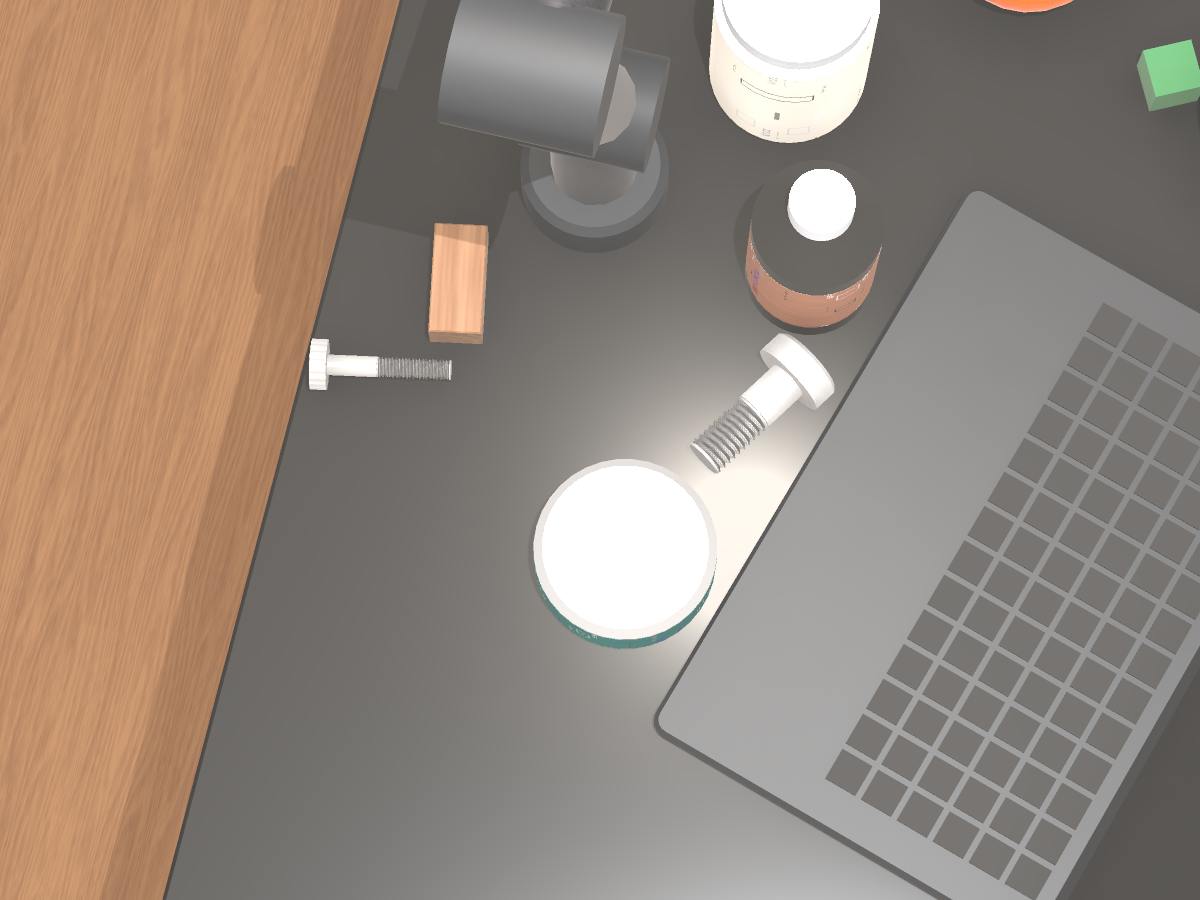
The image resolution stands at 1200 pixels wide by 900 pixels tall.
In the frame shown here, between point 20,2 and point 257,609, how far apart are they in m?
0.874

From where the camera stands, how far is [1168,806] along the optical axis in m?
1.864

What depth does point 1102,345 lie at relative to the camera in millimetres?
1948

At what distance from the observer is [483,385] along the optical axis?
1.957 metres

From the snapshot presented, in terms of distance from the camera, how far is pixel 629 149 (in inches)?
71.93

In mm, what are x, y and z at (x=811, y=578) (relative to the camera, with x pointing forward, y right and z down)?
(1924, 99, 60)

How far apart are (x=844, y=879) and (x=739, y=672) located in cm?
10.7

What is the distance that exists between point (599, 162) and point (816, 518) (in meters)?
0.208

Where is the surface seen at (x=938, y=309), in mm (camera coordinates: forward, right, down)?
(1952, 160, -66)

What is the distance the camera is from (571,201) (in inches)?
76.35

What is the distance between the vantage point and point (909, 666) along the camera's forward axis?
1.914 metres

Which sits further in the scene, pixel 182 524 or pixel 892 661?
pixel 182 524

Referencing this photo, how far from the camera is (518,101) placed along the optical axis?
1.480 m

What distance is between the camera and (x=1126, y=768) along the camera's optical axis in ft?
6.250

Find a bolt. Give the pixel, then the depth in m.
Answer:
(366, 366), 1.941 m

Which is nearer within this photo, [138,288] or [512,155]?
[512,155]

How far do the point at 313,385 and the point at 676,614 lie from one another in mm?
204
